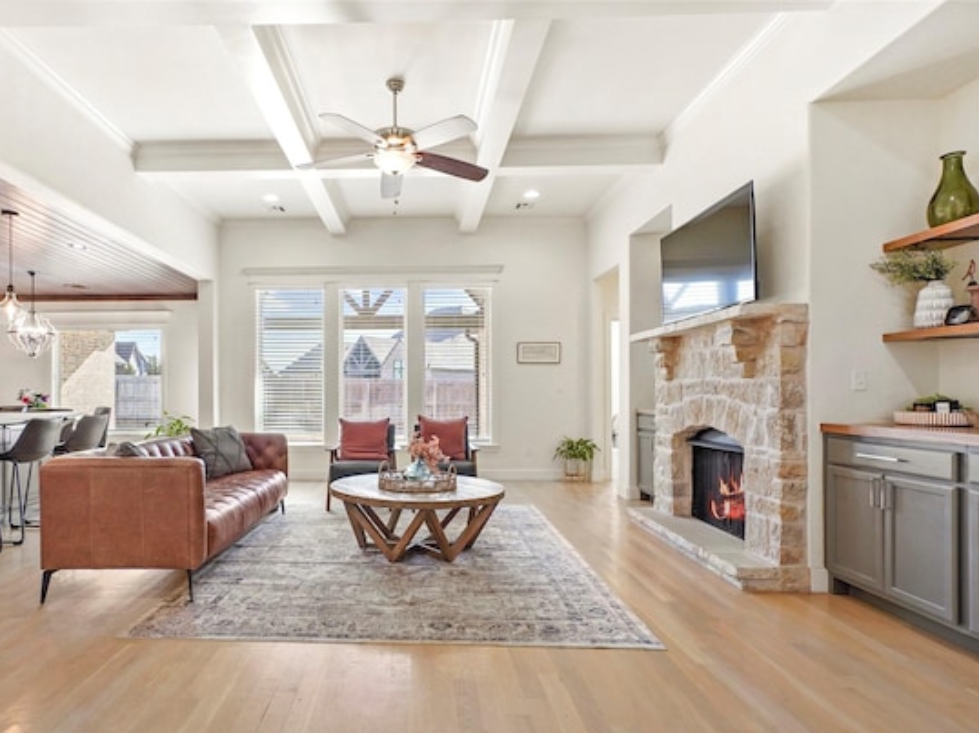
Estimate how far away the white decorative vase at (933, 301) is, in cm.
307.4
